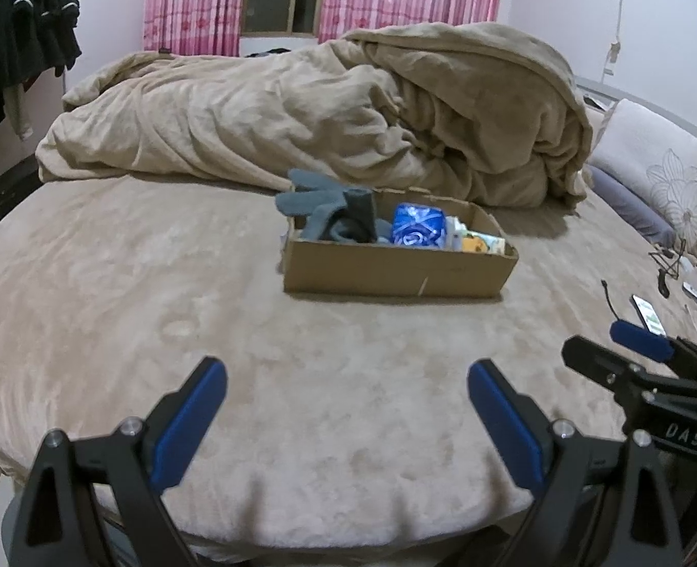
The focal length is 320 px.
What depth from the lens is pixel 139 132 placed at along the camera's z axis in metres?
0.42

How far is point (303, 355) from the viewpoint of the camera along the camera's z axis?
0.854 feet

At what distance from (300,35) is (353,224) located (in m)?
2.73

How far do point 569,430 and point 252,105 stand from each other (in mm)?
534

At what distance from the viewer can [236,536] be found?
149 mm

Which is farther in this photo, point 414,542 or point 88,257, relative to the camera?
point 88,257

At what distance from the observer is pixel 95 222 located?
355mm

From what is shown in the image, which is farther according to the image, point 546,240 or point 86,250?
point 546,240

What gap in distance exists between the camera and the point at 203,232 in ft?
1.22

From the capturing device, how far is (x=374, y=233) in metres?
0.31

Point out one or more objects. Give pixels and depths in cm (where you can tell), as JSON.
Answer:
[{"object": "blue packet", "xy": [419, 225], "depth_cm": 33.9}, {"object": "yellow cartoon tissue pack", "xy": [490, 240], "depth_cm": 32.6}, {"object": "lit phone", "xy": [647, 310]}, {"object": "shallow cardboard box", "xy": [398, 269], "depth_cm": 30.3}, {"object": "heaped beige duvet", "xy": [347, 115], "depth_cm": 41.6}]

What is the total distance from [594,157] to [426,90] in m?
1.22

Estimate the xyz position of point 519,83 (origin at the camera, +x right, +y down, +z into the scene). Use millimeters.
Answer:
(247, -284, 333)

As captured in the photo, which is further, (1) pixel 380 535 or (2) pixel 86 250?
(2) pixel 86 250

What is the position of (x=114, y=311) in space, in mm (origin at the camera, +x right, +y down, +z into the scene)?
(-235, 29, 251)

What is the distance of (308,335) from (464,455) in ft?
0.56

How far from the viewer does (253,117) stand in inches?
16.87

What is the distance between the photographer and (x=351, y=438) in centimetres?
21.6
